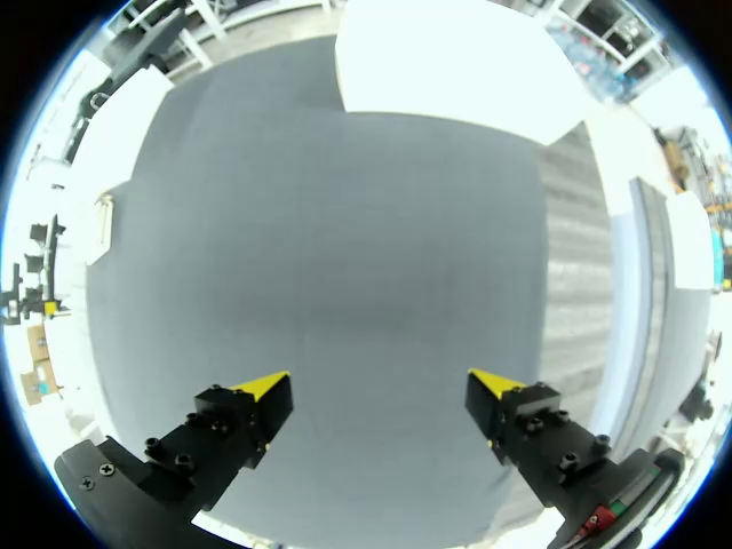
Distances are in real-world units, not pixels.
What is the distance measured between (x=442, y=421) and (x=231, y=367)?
1.121ft

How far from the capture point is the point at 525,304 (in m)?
0.32

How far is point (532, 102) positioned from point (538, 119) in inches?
1.86

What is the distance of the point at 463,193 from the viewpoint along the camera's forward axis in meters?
0.32

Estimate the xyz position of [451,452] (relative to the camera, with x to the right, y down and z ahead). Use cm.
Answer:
(12.2, 28.0, 32.4)

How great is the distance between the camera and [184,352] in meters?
0.32

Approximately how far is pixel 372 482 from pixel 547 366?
0.36 m

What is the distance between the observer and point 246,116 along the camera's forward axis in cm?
32.3

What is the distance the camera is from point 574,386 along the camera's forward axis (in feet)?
1.06

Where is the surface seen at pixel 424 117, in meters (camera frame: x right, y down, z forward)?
(0.076, -0.273, 0.324)

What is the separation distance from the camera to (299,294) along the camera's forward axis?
323 millimetres

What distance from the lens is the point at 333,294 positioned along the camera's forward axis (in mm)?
323

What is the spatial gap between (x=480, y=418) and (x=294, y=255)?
30.0cm

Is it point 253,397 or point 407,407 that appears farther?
point 407,407

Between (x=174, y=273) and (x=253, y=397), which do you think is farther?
(x=174, y=273)

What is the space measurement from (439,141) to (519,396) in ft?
1.21

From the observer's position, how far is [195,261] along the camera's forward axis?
32.3 centimetres

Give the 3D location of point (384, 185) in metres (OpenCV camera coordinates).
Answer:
(0.010, -0.139, 0.323)

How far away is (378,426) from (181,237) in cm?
45.9

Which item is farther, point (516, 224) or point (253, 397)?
point (516, 224)

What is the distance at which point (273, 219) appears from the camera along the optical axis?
0.32 metres
